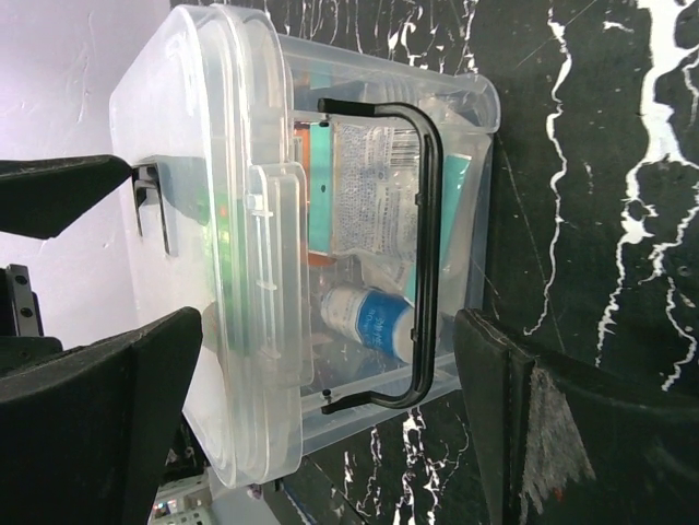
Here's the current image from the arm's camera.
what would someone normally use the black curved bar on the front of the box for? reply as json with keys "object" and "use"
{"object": "black handle", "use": "carrying or lifting the box"}

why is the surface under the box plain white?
it isn't plain white, it's dark with white veins running through it.

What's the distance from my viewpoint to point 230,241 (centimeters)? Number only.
13.3

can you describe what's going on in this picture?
a see-through plastic box with a lid is lying on a dark surface with white, marble-like veins, and there are packets and a small bottle inside it. black gripper parts reach in from the edges of the view. there's a pale wall off to the left.

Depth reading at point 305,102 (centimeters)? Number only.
13.4

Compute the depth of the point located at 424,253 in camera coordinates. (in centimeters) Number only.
14.4

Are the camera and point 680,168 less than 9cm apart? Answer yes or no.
no

